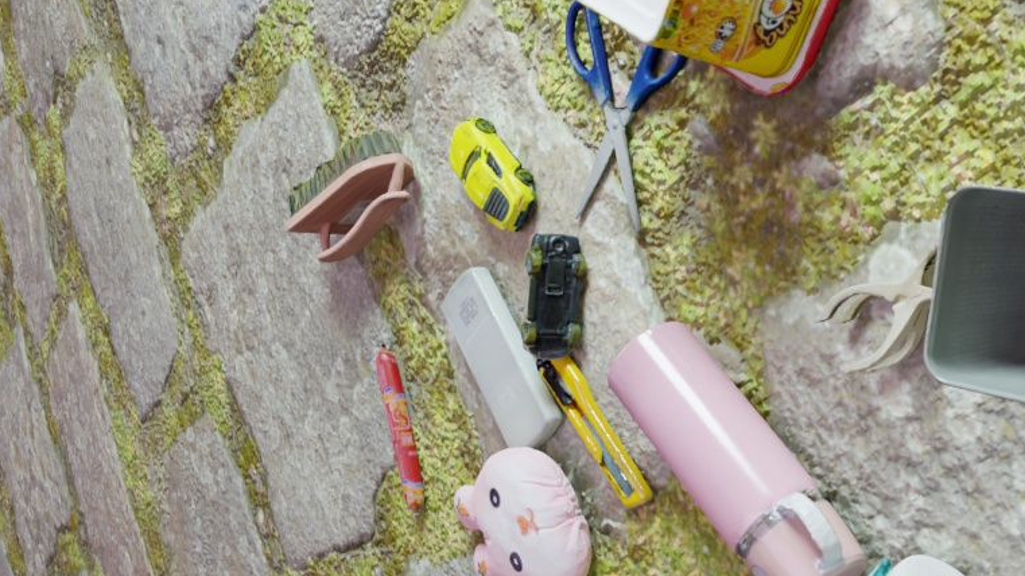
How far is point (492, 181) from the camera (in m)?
0.924
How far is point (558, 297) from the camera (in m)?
0.877
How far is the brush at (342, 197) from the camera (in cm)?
105.0
